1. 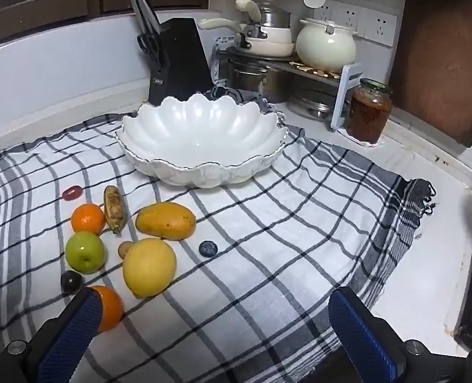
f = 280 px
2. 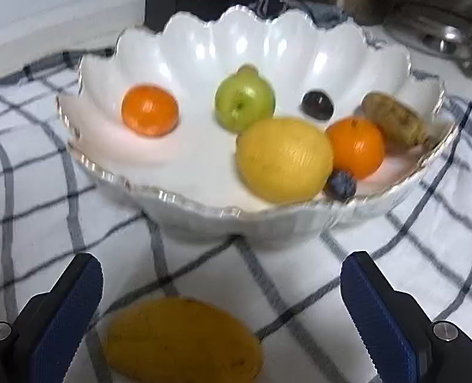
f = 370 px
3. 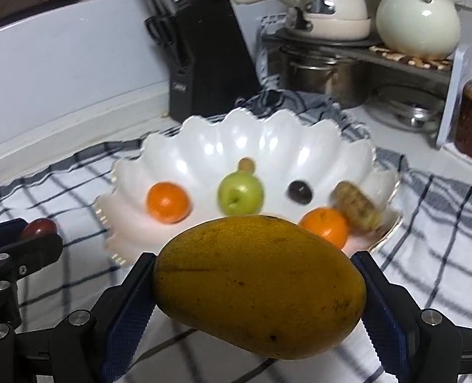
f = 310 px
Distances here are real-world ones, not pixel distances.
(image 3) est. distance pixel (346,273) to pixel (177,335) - 18.6 centimetres
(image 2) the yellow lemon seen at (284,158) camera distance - 20.9 centimetres
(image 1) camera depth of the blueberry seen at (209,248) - 31.3 centimetres
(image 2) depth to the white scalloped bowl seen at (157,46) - 32.7 centimetres
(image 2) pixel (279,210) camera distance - 15.3 centimetres
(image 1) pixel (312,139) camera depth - 55.9 centimetres
